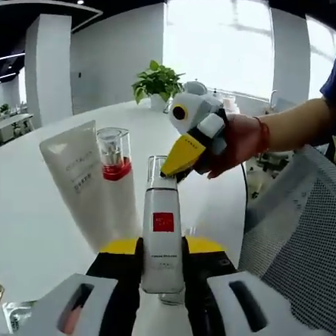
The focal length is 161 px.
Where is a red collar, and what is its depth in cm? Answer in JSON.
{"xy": [113, 176], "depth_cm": 17.0}
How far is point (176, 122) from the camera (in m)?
0.250
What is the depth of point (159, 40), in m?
2.012
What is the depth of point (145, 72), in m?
1.129
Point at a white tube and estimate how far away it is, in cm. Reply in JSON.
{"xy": [78, 180], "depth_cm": 12.2}
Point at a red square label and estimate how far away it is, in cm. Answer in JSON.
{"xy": [163, 222], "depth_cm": 10.8}
